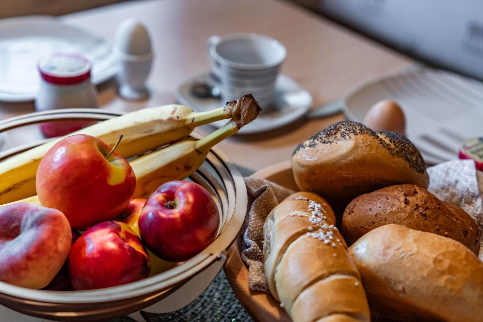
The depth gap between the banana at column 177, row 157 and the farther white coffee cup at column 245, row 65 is 20.2 cm.
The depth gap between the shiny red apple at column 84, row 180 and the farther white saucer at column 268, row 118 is 29.4 cm.
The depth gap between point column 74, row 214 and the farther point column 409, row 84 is 39.3 cm.
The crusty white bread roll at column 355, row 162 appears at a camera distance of 52.0 cm.
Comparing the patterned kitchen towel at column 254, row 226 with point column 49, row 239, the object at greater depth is the patterned kitchen towel at column 254, row 226.
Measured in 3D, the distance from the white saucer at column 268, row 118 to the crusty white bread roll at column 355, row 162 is 25.5 cm.
